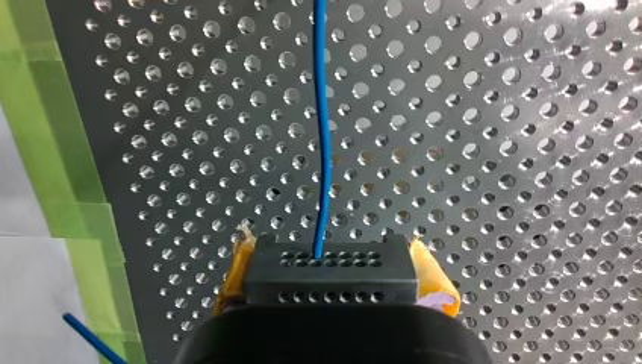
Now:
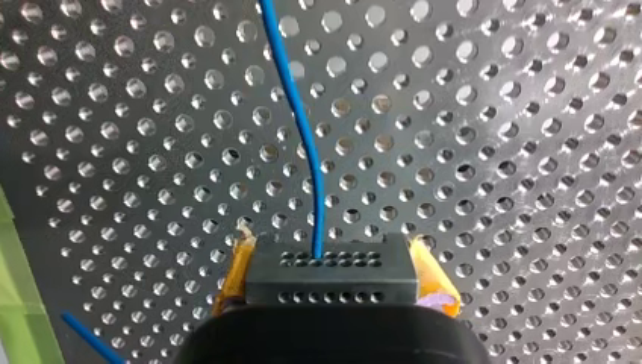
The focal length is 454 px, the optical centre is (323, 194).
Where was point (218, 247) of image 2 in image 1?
hidden
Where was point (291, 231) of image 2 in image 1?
hidden
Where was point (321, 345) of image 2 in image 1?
on the gripper
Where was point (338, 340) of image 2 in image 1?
on the gripper
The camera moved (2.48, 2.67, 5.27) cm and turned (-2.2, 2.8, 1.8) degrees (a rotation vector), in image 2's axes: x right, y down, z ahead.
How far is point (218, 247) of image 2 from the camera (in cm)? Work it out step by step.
Same point in image 1: hidden, so can't triangulate
Depth by eye ≈ 26.4 cm
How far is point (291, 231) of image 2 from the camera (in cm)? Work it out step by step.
Same point in image 1: hidden, so can't triangulate
Depth by eye ≈ 25.6 cm
